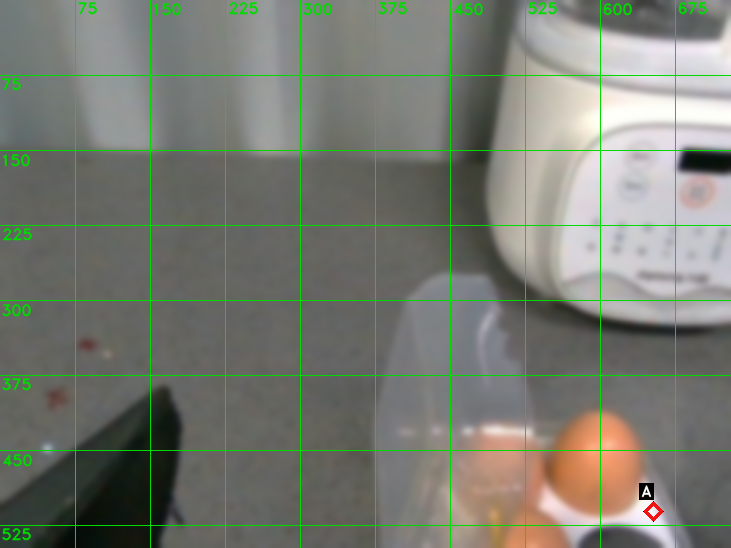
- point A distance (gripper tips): 9.9 inches
